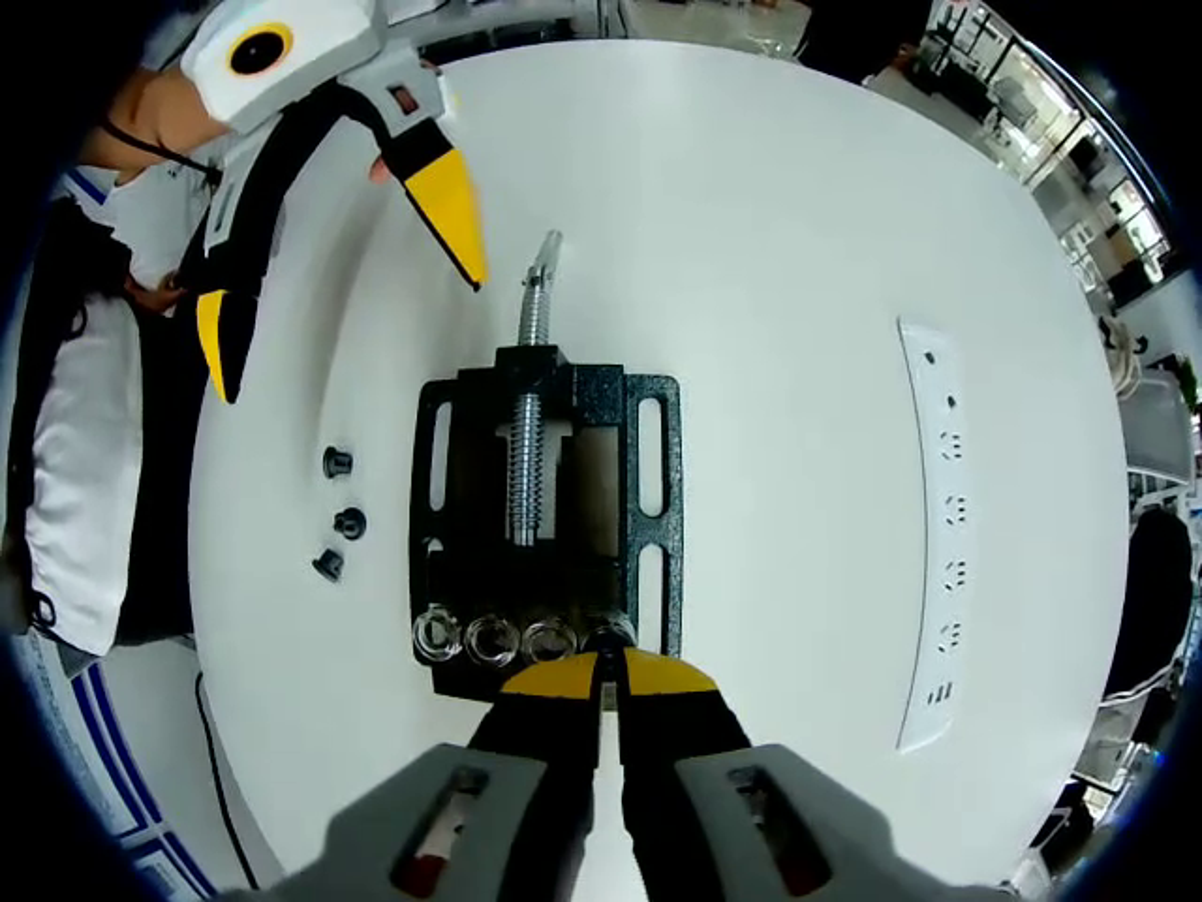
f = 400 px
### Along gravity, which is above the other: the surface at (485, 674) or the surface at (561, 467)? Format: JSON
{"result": "surface at (485, 674)"}

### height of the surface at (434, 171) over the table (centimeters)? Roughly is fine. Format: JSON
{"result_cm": 11}

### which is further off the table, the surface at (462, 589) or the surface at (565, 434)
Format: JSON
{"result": "surface at (462, 589)"}

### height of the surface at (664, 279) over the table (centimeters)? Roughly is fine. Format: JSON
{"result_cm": 0}

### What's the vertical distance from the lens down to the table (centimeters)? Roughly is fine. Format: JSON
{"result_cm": 19}

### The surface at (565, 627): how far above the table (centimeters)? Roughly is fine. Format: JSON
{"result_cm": 5}

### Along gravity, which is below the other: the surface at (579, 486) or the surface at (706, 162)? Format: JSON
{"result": "surface at (706, 162)"}

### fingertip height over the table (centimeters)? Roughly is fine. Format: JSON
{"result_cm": 6}

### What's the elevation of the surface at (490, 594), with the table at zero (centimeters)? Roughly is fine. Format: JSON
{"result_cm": 4}

